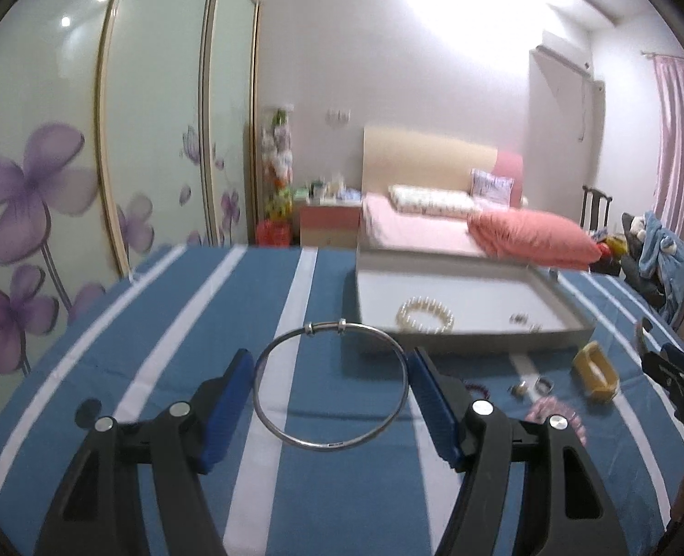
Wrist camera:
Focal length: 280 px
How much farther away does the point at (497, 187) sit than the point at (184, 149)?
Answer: 90.8 centimetres
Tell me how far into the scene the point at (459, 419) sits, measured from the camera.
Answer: 7.0 centimetres
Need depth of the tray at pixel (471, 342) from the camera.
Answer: 26.3 centimetres
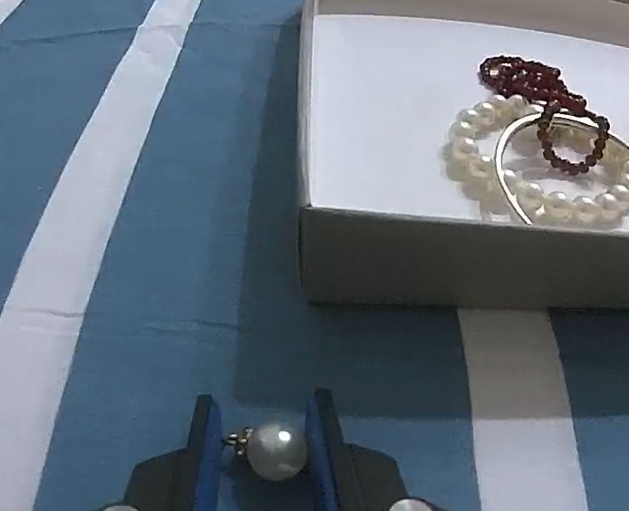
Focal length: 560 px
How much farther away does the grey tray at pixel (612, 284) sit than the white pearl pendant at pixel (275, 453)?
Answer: 2.5 centimetres
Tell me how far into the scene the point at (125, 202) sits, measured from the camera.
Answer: 17.6 centimetres
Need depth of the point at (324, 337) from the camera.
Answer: 14.3 centimetres
